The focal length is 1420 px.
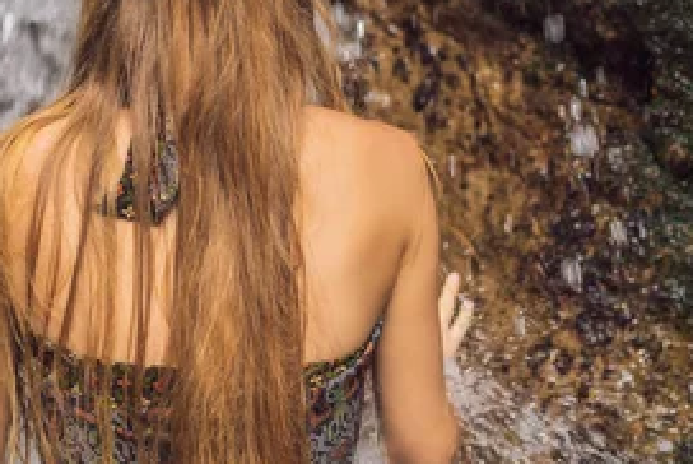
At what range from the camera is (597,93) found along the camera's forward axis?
134 inches

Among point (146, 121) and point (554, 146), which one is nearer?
point (146, 121)

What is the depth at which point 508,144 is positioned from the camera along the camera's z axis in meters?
3.45

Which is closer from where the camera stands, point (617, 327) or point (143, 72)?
point (143, 72)

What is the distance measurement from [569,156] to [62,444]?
1.71m

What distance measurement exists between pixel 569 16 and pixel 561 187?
41cm

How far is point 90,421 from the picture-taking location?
2.00 m

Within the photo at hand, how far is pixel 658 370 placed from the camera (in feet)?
10.4

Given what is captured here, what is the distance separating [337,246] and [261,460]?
12.7 inches

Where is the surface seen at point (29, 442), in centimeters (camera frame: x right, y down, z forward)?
(-48, 32, 213)

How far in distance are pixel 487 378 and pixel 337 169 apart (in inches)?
57.8

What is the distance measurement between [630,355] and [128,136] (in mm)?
1677

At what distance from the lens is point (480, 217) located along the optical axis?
3447mm

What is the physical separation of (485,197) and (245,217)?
1.66 metres

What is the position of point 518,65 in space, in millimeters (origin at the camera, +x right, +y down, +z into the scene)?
(421, -409, 3476)

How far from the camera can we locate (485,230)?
343 centimetres

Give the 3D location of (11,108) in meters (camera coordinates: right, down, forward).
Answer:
(-0.89, -0.33, 3.72)

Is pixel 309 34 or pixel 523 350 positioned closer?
pixel 309 34

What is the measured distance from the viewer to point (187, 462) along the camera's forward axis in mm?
1980

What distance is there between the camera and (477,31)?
3.51 m

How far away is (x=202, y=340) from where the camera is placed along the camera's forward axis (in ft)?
6.17
